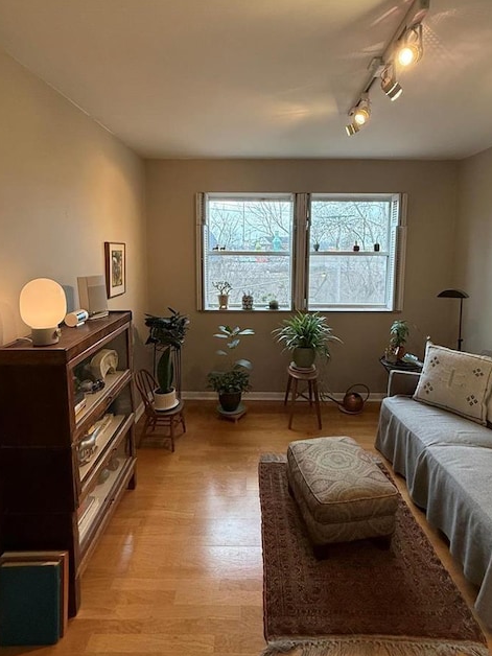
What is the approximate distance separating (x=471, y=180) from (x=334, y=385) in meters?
2.41

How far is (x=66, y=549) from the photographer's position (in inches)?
69.7

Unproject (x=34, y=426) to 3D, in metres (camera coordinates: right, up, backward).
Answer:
(-0.87, -0.40, -1.63)

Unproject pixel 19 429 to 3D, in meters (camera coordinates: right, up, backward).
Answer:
(-0.94, -0.41, -1.63)

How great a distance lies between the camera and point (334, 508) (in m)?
1.97

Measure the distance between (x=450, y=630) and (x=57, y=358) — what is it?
79.1 inches

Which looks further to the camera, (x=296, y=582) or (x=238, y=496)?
(x=238, y=496)

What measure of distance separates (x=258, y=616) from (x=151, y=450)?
162 cm

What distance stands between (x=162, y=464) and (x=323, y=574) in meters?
1.42

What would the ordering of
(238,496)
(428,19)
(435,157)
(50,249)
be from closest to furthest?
1. (428,19)
2. (50,249)
3. (238,496)
4. (435,157)

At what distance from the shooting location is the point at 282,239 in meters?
3.85

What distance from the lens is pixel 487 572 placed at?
1.68 m

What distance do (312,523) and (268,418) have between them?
1.69 metres

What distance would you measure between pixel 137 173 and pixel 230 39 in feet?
7.37

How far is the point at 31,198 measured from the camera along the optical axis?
71.4 inches

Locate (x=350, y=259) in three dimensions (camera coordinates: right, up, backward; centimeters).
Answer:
(111, 74, -388)

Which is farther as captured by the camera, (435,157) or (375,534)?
(435,157)

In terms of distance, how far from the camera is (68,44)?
1.50 m

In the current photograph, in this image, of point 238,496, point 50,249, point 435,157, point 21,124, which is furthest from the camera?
point 435,157

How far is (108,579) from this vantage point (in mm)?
1992

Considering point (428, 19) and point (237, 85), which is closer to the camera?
point (428, 19)

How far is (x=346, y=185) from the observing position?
3655mm

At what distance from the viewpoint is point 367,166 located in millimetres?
3615
